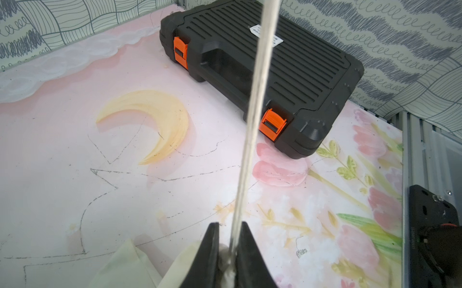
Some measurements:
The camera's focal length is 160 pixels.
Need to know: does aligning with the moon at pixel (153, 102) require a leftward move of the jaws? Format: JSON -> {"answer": true}
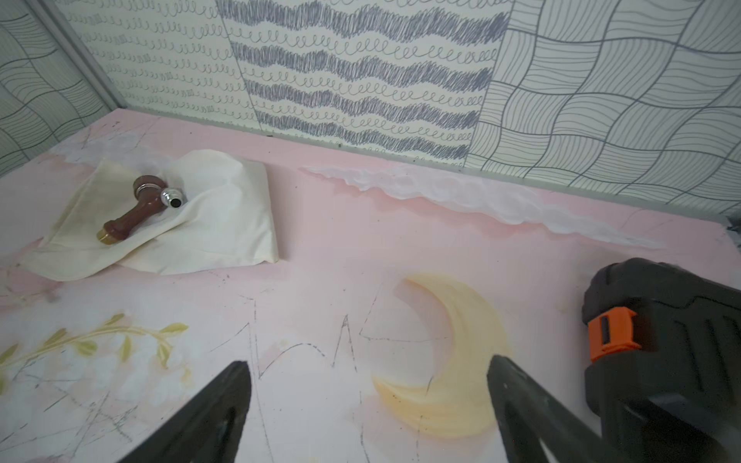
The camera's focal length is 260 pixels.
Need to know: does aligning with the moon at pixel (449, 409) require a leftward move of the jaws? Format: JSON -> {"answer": false}
